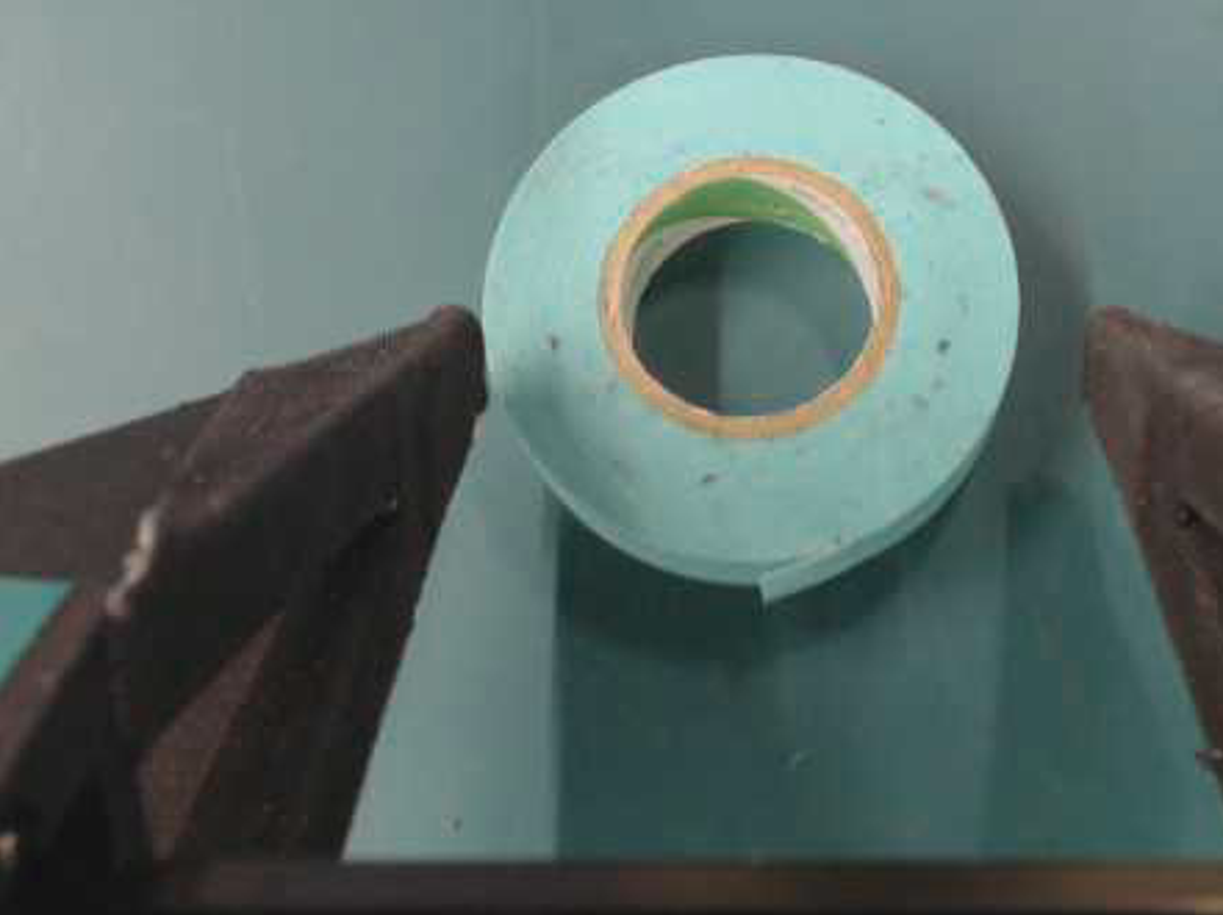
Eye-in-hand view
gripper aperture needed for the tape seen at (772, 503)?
about 0.053 meters
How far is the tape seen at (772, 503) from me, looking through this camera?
about 0.172 meters
